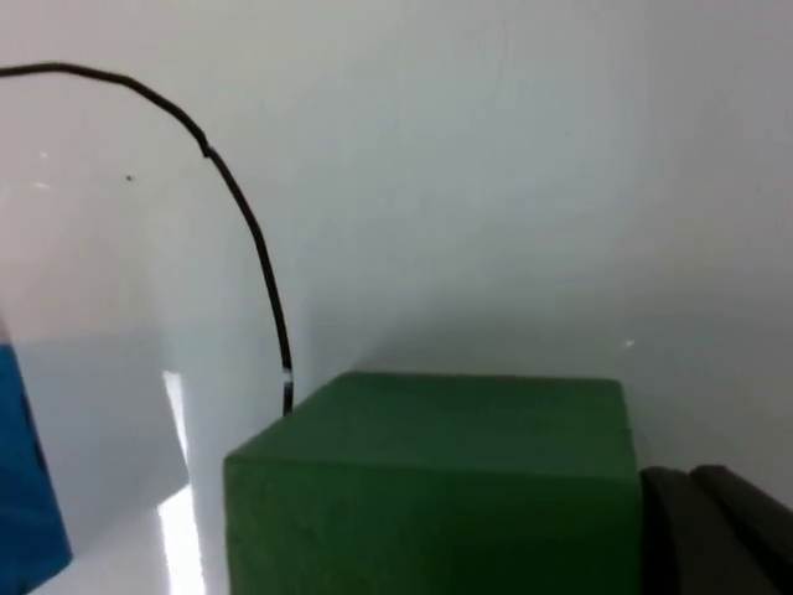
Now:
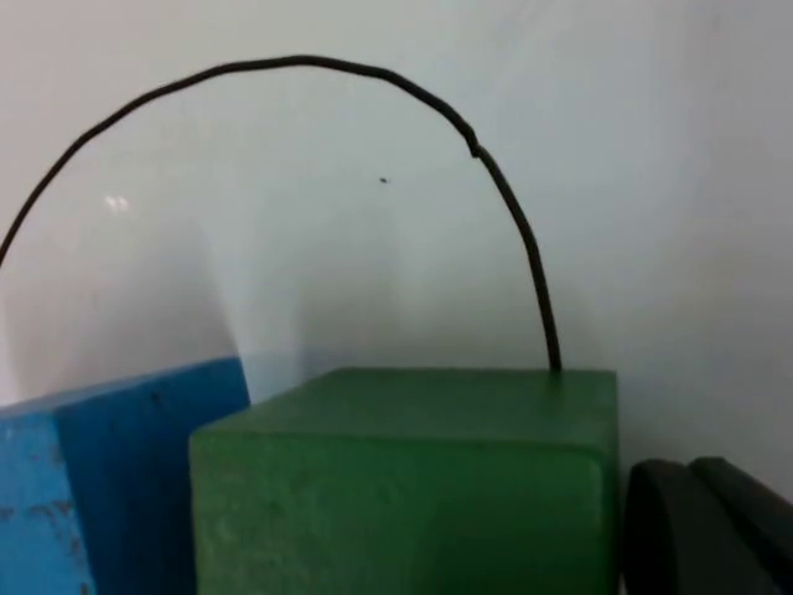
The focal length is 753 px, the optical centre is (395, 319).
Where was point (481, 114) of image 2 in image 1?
[210, 118]
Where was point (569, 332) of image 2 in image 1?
[294, 317]
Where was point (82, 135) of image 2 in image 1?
out of view
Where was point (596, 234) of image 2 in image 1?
[312, 229]
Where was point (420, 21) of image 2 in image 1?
[153, 31]
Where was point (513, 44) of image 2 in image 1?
[233, 53]
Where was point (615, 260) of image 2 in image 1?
[328, 252]
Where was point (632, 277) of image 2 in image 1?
[343, 266]
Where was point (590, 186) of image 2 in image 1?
[304, 185]
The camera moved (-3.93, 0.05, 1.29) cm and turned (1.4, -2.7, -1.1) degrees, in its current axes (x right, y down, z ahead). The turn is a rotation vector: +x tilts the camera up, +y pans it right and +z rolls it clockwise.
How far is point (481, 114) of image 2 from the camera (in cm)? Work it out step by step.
Same point in image 1: (210, 118)
Lens distortion: small
Without the rotation = (210, 118) rotated by (-1.4, 2.7, 1.1) degrees = (252, 136)
Parallax in x = 252 - 481 = -229 px
Pixels from centre = 252 - 395 = -143 px
Depth = (focal length * move right - pixels from centre * move ahead) / parallax = (753 * (-3.93) - (-143) * 1.29) / (-229) = (-2959.29 - (-184.47)) / (-229) = -2774.82 / (-229) = 12.1 cm
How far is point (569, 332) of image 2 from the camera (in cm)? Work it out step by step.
Same point in image 1: (294, 317)
Lens distortion: small
Without the rotation = (294, 317) rotated by (-1.4, 2.7, 1.1) degrees = (330, 334)
Parallax in x = 330 - 569 = -239 px
Pixels from centre = 330 - 395 = -65 px
Depth = (focal length * move right - pixels from centre * move ahead) / parallax = (753 * (-3.93) - (-65) * 1.29) / (-239) = (-2959.29 - (-83.85)) / (-239) = -2875.44 / (-239) = 12.0 cm
